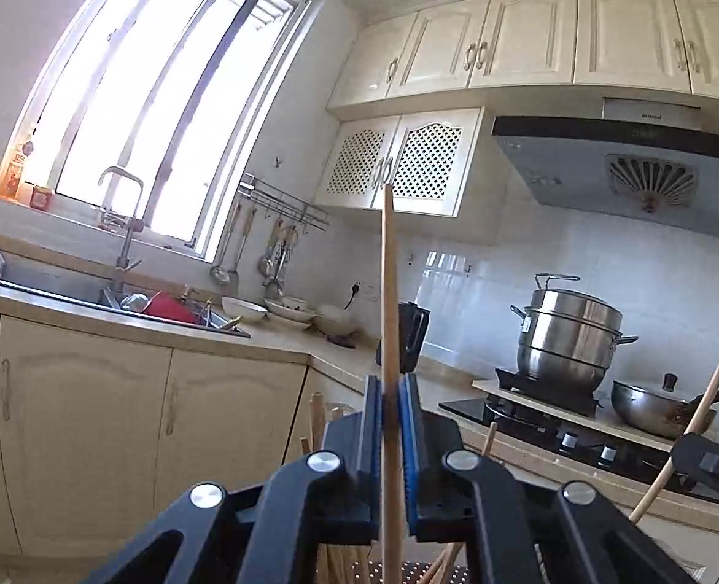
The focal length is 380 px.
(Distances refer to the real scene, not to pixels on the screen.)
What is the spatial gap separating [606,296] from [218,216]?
4.941ft

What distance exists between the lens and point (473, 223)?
1.283 meters

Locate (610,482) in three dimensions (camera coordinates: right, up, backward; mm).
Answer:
(471, -368, -539)

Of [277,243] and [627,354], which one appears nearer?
[627,354]

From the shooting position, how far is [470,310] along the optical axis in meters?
1.470

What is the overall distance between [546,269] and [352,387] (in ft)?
2.737

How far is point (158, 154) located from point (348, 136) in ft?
2.831

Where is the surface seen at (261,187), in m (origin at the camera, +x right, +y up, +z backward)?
(-0.413, 0.435, -1.516)

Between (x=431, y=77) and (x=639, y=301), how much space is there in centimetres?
110.3

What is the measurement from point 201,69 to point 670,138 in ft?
5.384

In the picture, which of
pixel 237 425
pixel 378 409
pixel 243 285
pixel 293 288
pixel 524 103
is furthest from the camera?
pixel 293 288

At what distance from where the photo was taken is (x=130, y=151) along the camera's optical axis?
3.839ft

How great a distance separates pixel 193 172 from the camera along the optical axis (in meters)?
1.394

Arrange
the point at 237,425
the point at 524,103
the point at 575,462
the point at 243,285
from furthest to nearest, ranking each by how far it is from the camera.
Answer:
the point at 243,285, the point at 524,103, the point at 237,425, the point at 575,462

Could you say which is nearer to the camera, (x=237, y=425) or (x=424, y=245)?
(x=237, y=425)

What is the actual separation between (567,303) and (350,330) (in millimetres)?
1005

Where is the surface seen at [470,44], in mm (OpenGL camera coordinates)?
(399, 930, -1157)

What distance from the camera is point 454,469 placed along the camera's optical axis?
76 millimetres

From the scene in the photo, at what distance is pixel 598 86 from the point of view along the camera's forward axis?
820 millimetres

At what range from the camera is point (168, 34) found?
3.672ft

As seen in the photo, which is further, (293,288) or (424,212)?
(293,288)

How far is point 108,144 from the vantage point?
110.4 centimetres

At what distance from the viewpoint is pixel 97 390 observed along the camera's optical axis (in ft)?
2.212
